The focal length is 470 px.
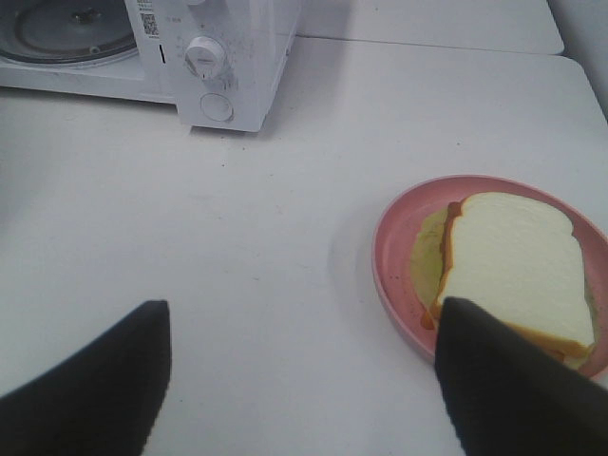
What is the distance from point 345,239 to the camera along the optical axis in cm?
44.6

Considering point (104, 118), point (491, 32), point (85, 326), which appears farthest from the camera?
point (491, 32)

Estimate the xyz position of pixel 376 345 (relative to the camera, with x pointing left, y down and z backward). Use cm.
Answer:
(-5.7, 10.7, -37.5)

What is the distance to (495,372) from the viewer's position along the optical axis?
91 millimetres

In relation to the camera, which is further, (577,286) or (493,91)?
(493,91)

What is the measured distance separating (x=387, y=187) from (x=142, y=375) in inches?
16.34

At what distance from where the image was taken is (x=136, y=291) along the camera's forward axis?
1.344 ft

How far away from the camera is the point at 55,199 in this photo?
0.48 metres

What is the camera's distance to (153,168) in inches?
20.22

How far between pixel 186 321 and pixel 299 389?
0.355ft

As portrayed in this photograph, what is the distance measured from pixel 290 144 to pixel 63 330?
0.954ft

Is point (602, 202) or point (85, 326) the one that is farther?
point (602, 202)

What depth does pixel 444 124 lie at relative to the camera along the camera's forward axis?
1.845 feet

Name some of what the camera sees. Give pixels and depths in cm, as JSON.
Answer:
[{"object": "round pink plate", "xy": [394, 246], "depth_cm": 42.7}, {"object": "sandwich", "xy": [512, 266], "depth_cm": 36.4}]

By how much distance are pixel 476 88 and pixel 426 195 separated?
237mm

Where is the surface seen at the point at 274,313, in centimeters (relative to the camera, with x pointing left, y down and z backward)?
(2.5, 8.6, -39.5)

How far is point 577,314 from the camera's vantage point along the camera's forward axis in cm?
33.8

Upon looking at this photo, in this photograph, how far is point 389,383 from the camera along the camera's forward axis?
35.5 centimetres
